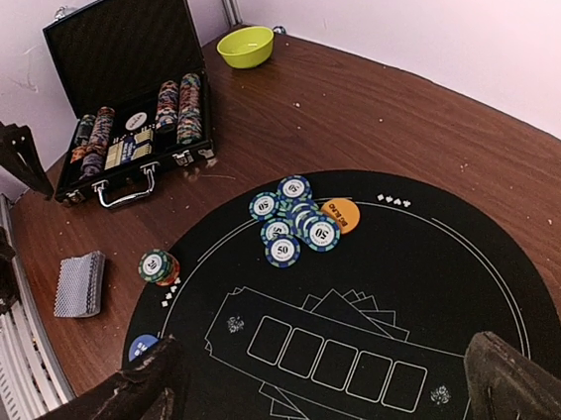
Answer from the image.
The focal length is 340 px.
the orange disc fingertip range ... 306 mm
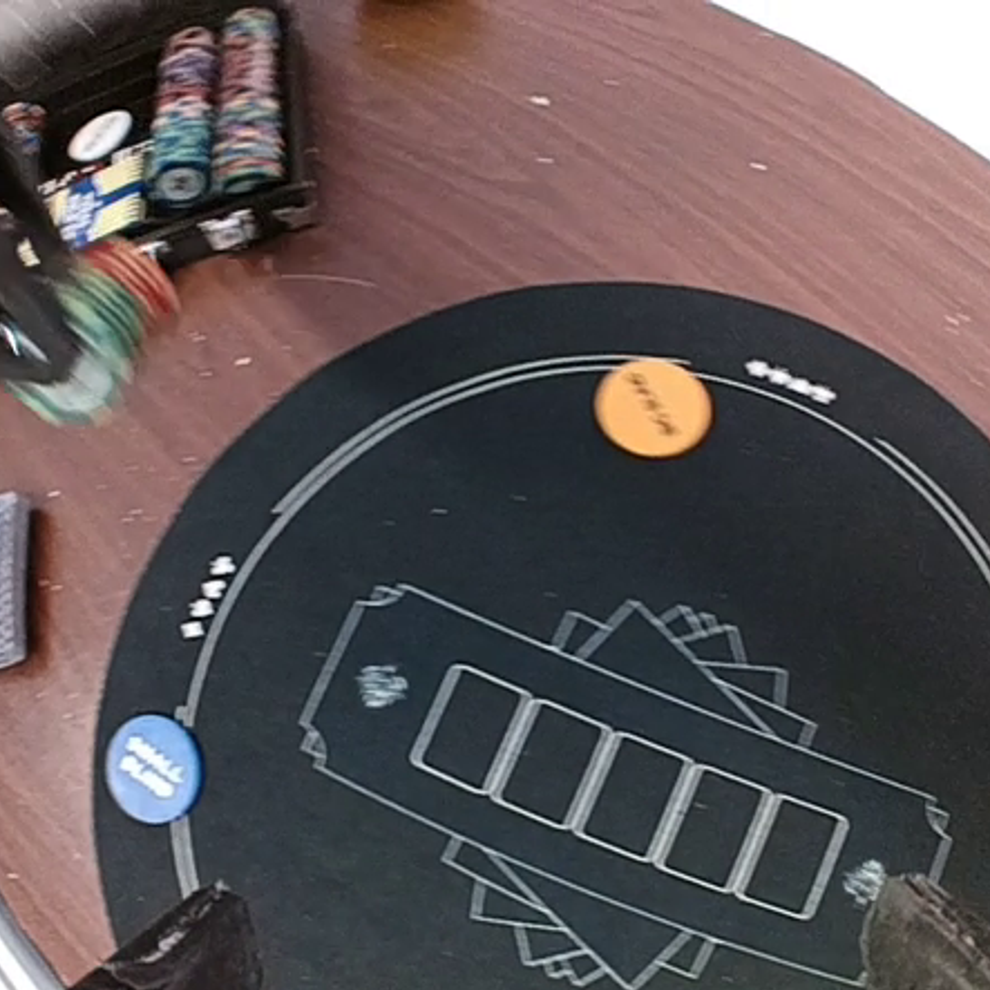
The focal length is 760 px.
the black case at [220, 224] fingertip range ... 384 mm
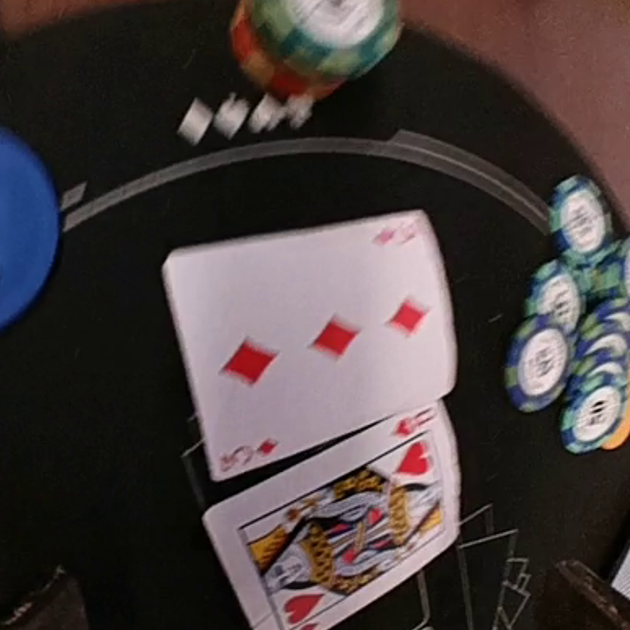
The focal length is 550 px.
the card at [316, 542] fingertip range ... 68 mm
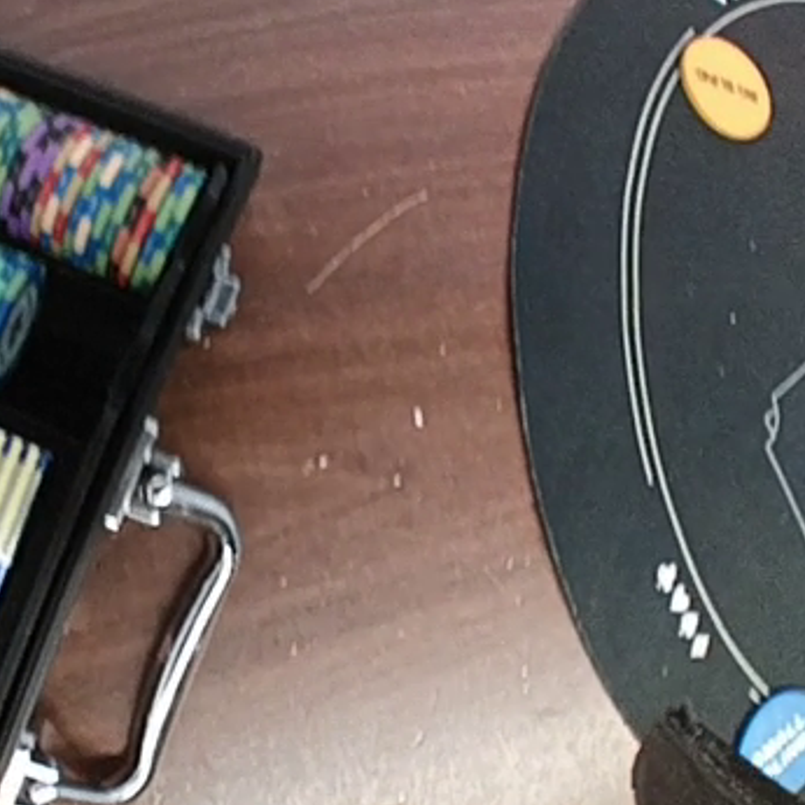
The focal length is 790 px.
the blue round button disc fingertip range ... 263 mm
